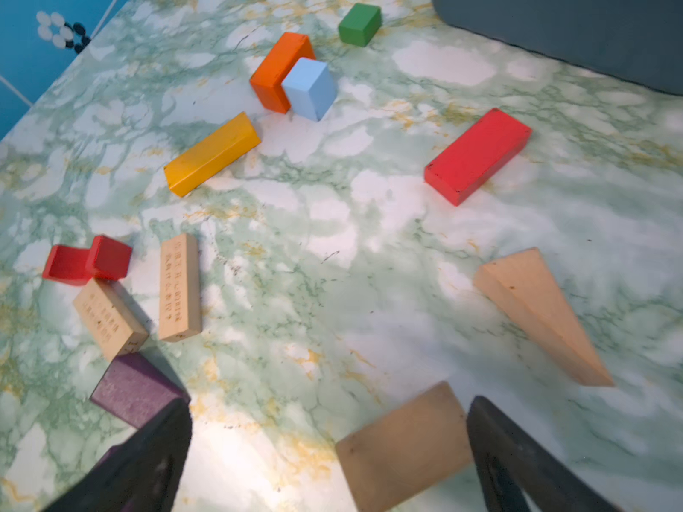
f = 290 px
### Quick one: gripper-relative move to the yellow bar at (x=232, y=141), all three components?
(A) 3.1 in left; 2.2 in down; 8.0 in forward (B) 3.1 in left; 2.2 in up; 8.0 in forward (C) 3.1 in right; 2.2 in up; 8.0 in forward (D) 3.1 in right; 2.2 in down; 8.0 in forward
B

### Give the along-axis distance from the fingertip plane to the tan block at (x=118, y=333).
(A) 4.0 in (B) 6.6 in (C) 11.1 in (D) 2.4 in
A

### What's the distance to the purple brick at (x=132, y=391) from the camera position?
(A) 4.6 in (B) 12.0 in (C) 7.4 in (D) 2.8 in
C

